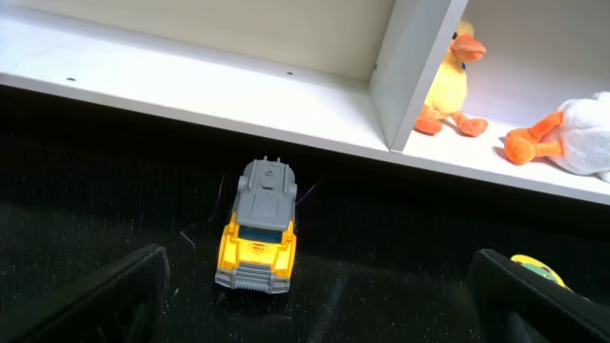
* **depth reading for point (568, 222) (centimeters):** 46
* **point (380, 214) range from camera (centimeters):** 38
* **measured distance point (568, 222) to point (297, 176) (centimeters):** 40
